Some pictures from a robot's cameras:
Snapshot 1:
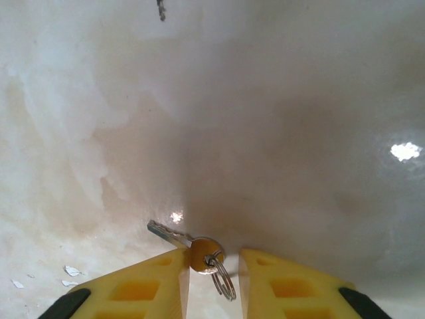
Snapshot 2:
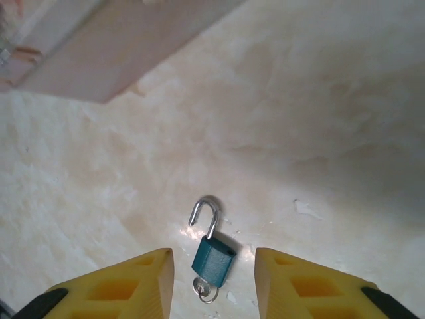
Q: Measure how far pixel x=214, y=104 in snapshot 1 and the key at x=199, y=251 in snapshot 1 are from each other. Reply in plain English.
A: My estimate is 5.2 cm.
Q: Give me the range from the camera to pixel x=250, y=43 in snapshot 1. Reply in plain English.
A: Pixel x=250, y=43 in snapshot 1 sits about 6.4 cm away.
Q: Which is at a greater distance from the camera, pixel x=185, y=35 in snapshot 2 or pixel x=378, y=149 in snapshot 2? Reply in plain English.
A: Pixel x=185, y=35 in snapshot 2, by depth.
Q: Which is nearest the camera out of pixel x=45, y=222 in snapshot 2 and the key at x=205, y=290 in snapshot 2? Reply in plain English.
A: the key at x=205, y=290 in snapshot 2
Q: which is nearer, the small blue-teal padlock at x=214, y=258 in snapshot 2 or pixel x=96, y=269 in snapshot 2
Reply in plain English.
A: Should be the small blue-teal padlock at x=214, y=258 in snapshot 2.
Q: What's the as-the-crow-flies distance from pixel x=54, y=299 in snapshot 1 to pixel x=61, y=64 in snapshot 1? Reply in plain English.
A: Estimated: 12.4 cm.
